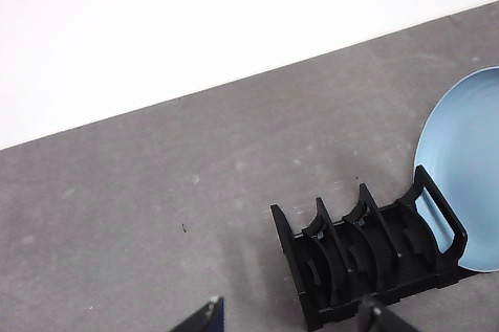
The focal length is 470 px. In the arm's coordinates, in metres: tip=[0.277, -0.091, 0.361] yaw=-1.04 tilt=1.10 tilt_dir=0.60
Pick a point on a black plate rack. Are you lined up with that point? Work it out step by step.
Black plate rack: at (368, 258)
Going straight down, the gripper lands: below the image
Offset right in the image ≈ 0.039 m
Offset up in the image ≈ 0.252 m
Image right, in the arm's axes = (cos(yaw), sin(yaw)) = (cos(-1.04), sin(-1.04)) = (0.506, -0.862)
Image up, in the arm's axes = (-sin(yaw), cos(yaw)) = (0.862, 0.506)
Move = offset right * image right + offset up * image up = 0.039 * (0.506, -0.862) + 0.252 * (0.862, 0.506) = (0.237, 0.094) m
Goal = tip + move = (0.277, -0.091) + (0.237, 0.094) = (0.514, 0.003) m
Distance to move = sqrt(0.237^2 + 0.094^2) = 0.255 m
Lined up (within 0.02 m)? 0.255 >= 0.02, so no
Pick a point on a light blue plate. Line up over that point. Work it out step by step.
Light blue plate: at (498, 164)
Going straight down, the gripper lands: below the image
Offset right in the image ≈ 0.177 m
Offset up in the image ≈ 0.294 m
Image right, in the arm's axes = (cos(yaw), sin(yaw)) = (cos(-1.04), sin(-1.04)) = (0.506, -0.862)
Image up, in the arm's axes = (-sin(yaw), cos(yaw)) = (0.862, 0.506)
Move = offset right * image right + offset up * image up = 0.177 * (0.506, -0.862) + 0.294 * (0.862, 0.506) = (0.343, -0.004) m
Goal = tip + move = (0.277, -0.091) + (0.343, -0.004) = (0.620, -0.095) m
Distance to move = sqrt(0.343^2 + (-0.004)^2) = 0.343 m
Already lined up (within 0.02 m)? 0.343 >= 0.02, so no
